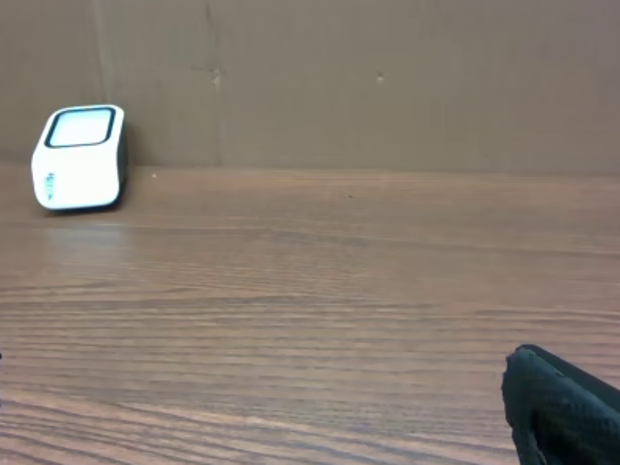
(1) teleop here, will the scanner fit between the pads at 200 millimetres open? True or false?
Solution: True
